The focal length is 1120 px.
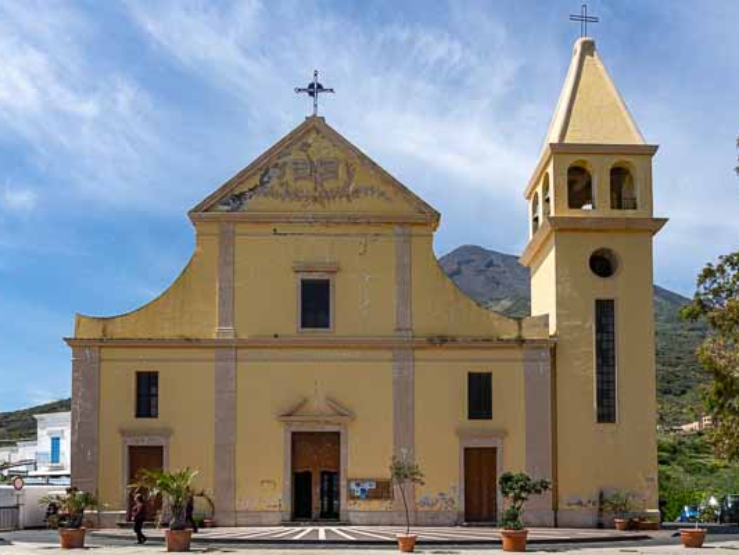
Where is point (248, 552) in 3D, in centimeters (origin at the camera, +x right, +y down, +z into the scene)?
(-265, 604, 2466)

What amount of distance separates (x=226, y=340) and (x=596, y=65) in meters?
14.4

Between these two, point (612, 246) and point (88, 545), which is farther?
point (612, 246)

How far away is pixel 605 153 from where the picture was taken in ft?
108

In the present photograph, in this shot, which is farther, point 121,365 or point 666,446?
point 666,446

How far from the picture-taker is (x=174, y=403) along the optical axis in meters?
32.1

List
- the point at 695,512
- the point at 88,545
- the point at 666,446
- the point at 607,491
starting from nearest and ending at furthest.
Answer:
the point at 88,545 < the point at 607,491 < the point at 695,512 < the point at 666,446

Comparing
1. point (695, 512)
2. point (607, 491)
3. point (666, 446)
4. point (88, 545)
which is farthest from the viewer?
point (666, 446)

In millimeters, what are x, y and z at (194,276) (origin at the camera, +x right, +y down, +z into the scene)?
(-5113, -20, 32873)

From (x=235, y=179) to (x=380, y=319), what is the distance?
5.93 meters

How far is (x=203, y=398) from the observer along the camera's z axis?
32183 mm

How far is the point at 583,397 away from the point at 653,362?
2.36m

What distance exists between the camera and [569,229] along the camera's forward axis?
108 feet

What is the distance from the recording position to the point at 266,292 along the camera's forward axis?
32798mm

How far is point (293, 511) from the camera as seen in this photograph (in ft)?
106

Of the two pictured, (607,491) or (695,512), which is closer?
(607,491)

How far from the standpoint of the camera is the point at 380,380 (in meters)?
32.4

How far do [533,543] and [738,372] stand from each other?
641 cm

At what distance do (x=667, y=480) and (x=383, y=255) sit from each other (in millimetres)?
24539

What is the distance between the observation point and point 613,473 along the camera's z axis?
31.9 metres

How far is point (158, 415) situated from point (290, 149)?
8.64 metres

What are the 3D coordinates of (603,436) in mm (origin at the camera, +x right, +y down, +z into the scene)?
(6701, 4540, 32057)

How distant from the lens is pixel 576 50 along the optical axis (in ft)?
117
